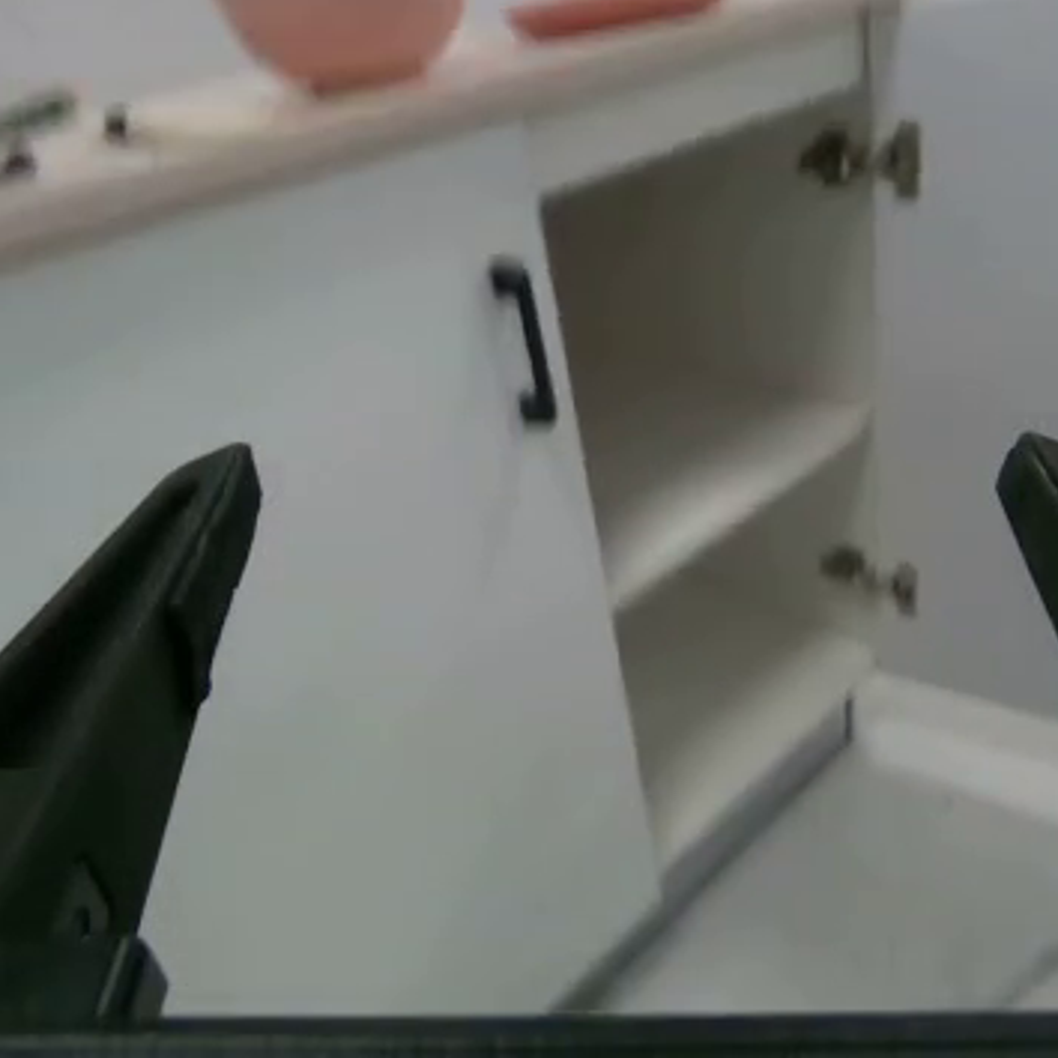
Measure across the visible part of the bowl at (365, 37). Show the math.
Actual size ≈ 11.5 cm
Endpoints: (240, 37), (449, 37)
Size in the image = 449 − 240 = 209 px
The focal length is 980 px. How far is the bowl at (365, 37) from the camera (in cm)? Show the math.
Depth = focal length × actual size / size in the image = 980 × 11.5 / 209 = 53.9 cm
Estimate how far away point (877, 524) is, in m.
0.979
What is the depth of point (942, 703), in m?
1.126
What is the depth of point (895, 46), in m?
0.761
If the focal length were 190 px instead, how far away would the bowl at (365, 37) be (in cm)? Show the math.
Depth = focal length × actual size / size in the image = 190 × 11.5 / 209 = 10.5 cm
